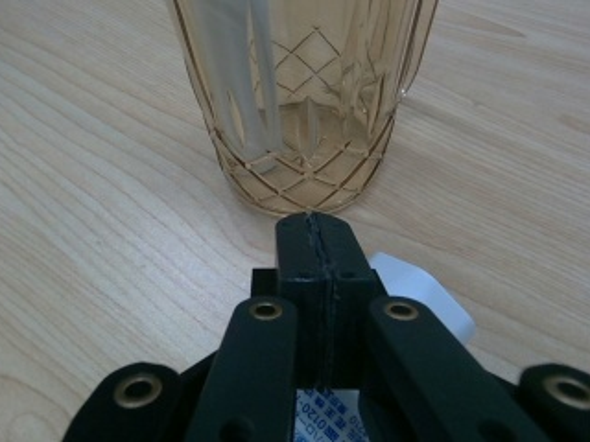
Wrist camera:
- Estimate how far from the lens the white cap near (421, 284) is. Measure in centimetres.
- 8.4 cm.
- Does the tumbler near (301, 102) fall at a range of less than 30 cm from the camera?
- Yes.
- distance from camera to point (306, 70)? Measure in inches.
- 4.6 in.
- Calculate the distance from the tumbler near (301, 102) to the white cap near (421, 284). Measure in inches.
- 2.7 in.
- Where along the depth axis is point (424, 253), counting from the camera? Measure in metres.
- 0.151 m.
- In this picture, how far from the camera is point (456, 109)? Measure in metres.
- 0.191 m.
